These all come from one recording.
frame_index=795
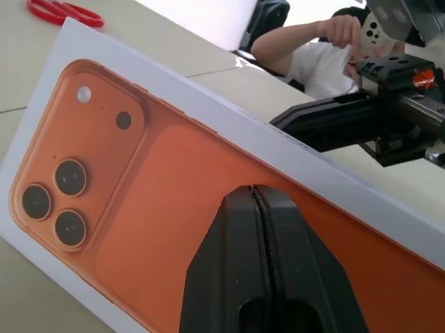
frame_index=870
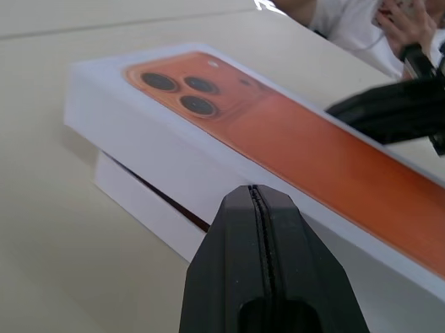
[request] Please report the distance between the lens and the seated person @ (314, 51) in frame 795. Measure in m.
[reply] 0.967
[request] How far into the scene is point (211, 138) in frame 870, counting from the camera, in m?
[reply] 0.113
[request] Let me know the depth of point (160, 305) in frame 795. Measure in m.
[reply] 0.121
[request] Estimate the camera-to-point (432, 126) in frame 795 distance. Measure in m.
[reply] 0.157
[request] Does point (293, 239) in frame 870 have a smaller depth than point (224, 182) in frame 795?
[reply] Yep
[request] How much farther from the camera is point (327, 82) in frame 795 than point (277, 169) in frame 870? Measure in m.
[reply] 0.842
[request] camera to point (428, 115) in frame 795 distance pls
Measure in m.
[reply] 0.158
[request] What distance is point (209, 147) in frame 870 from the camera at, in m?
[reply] 0.110
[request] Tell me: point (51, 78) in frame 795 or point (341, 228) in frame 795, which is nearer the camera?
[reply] point (341, 228) in frame 795
